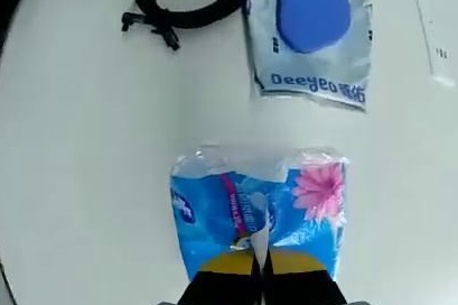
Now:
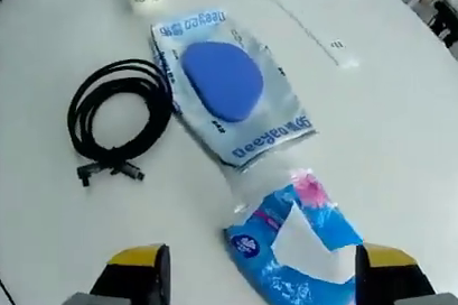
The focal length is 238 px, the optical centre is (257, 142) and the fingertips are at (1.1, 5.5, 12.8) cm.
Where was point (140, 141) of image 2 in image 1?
[194, 16]
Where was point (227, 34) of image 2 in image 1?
out of view
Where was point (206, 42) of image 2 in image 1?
out of view
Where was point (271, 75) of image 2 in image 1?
[358, 33]
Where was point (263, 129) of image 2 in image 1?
[315, 73]
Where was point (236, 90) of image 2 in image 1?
[315, 24]
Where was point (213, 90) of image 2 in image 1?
[292, 11]
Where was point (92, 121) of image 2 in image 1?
out of view
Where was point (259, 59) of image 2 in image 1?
[356, 12]
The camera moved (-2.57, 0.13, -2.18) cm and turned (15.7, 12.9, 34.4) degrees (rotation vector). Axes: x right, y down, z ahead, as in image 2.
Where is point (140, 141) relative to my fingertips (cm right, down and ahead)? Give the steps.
In image 1: (194, 16)
Lens distortion: too large to triangulate
Depth ≈ 19.6 cm
Right of the camera ≈ -10.6 cm
Down from the camera ≈ -0.1 cm
From the fingertips = (right, down, depth) - fingertips = (-10.6, -0.1, 19.6) - (1.1, 5.5, 12.8) = (-11.7, -5.6, 6.8) cm
Is that point where the fingertips would close? no
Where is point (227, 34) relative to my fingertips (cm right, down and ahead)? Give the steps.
In image 1: out of view, so can't triangulate
Depth ≈ 28.7 cm
Right of the camera ≈ -3.9 cm
Down from the camera ≈ -14.2 cm
From the fingertips = (right, down, depth) - fingertips = (-3.9, -14.2, 28.7) - (1.1, 5.5, 12.8) = (-5.0, -19.7, 15.9) cm
Is that point where the fingertips would close? no
